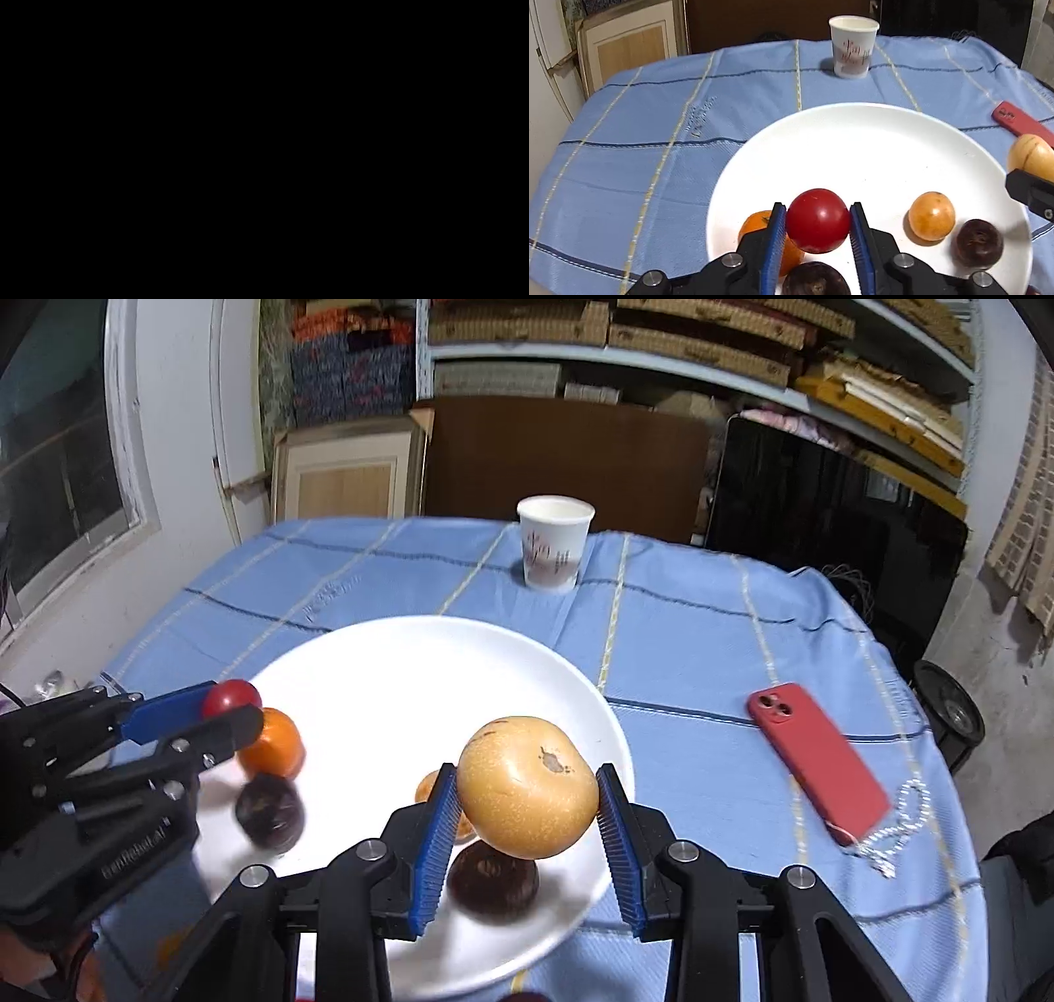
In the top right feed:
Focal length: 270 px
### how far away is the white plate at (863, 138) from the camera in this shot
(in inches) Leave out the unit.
10.4

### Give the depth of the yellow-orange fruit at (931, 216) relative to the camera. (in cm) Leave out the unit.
17.7

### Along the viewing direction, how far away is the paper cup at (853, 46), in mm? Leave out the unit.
344

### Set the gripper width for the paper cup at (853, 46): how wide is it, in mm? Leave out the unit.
59

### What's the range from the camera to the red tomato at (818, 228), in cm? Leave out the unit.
10.7

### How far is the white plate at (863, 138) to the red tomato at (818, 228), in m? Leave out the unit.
0.170

